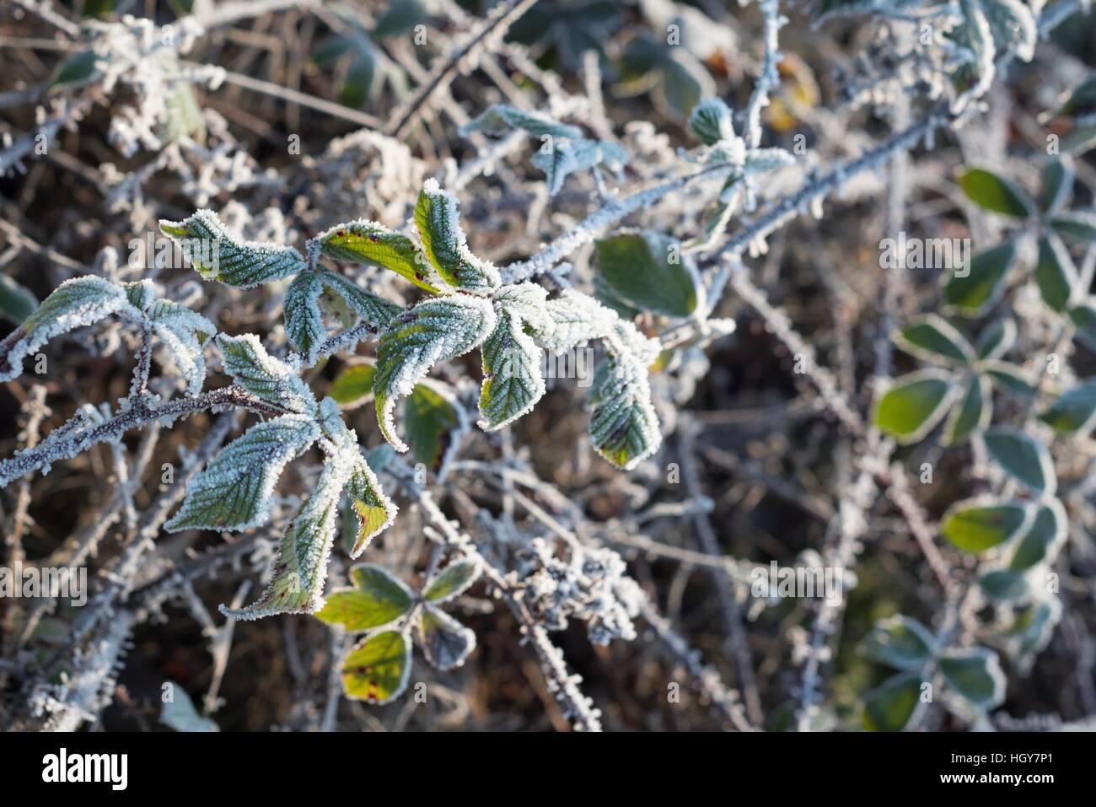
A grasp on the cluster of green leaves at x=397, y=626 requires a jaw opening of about 4.6 cm.
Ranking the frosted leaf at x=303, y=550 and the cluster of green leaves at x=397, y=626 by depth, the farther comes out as the cluster of green leaves.
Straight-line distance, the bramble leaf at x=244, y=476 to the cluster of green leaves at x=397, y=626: 14.0 cm.
